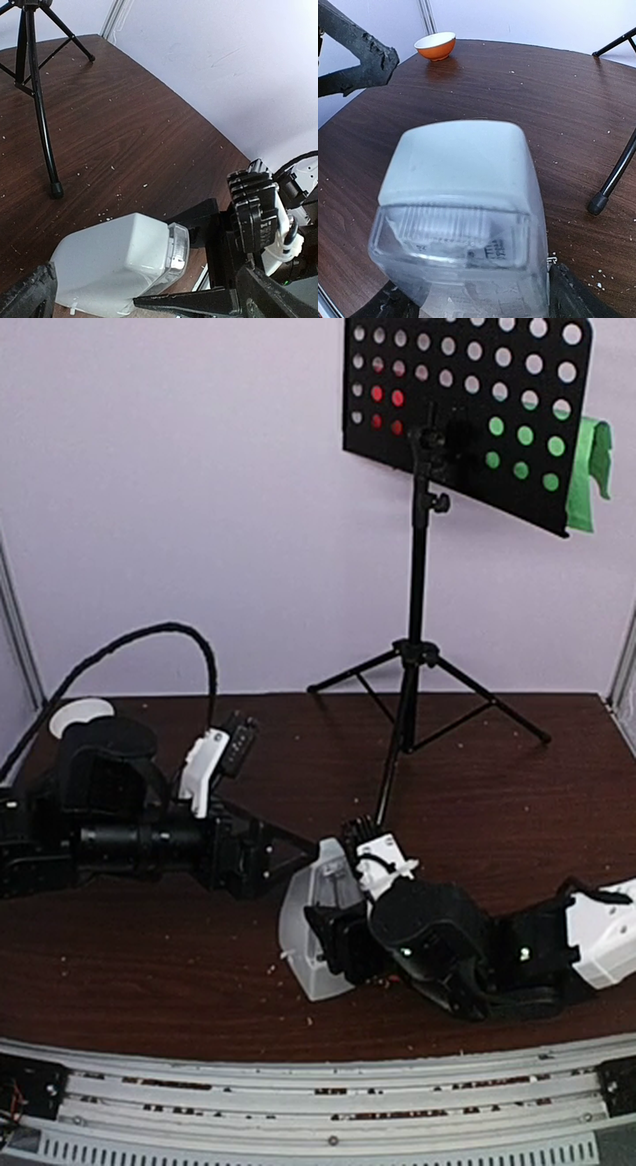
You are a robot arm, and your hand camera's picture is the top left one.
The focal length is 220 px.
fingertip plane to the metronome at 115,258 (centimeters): 3.5
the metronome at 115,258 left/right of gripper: left
